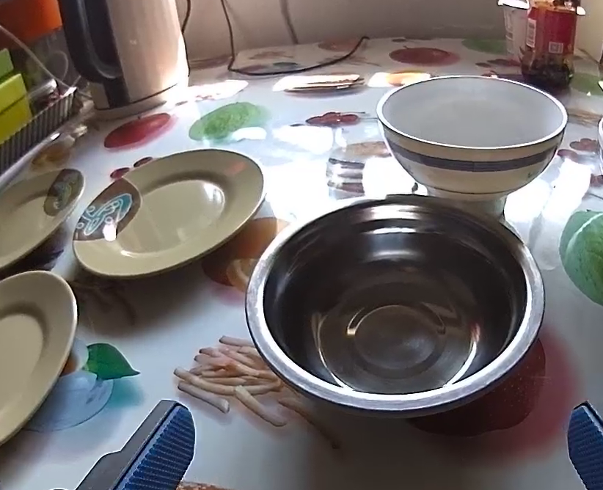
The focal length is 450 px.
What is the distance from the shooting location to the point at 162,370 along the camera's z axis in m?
0.222

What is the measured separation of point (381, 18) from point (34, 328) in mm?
663

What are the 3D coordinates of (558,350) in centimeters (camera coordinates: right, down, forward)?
(12.2, 5.0, 18.7)

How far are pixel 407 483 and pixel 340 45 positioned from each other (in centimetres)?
64.5

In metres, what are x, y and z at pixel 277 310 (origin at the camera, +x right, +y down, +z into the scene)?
(-0.011, 0.029, 0.202)

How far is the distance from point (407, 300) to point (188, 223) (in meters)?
0.162

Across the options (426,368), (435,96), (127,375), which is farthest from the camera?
(435,96)

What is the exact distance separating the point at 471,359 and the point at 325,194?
0.548 feet

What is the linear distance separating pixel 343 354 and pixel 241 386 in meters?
0.051

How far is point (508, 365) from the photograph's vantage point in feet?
0.479

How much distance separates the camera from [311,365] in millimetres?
199

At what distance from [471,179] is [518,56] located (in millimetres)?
411

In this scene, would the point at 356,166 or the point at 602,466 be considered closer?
the point at 602,466

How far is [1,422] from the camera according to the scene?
0.200 metres

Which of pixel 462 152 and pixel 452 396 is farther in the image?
pixel 462 152

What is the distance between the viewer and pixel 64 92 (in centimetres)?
65.1

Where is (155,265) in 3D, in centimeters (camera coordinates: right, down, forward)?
(-8.8, 1.2, 26.3)

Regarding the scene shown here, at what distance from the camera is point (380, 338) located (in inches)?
8.41

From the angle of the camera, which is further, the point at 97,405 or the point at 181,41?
the point at 181,41

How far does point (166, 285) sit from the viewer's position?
27.3cm

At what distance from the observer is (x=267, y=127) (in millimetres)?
428

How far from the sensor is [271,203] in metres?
0.322

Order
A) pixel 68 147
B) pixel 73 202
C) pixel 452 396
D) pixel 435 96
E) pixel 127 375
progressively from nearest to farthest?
pixel 452 396 → pixel 127 375 → pixel 435 96 → pixel 73 202 → pixel 68 147
